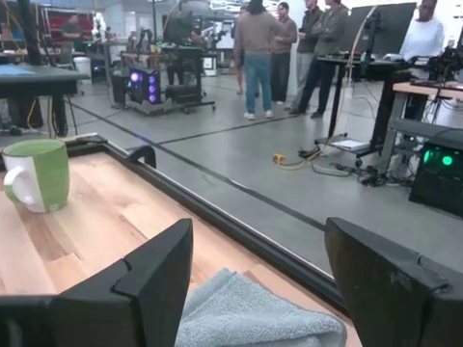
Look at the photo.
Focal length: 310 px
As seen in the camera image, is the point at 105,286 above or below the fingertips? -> below
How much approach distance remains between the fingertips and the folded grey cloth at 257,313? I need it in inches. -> 5.8
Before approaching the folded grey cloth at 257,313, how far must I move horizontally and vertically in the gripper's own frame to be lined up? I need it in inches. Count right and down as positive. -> 0.7, 7.3
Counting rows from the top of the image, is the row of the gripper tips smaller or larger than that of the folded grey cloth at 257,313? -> smaller
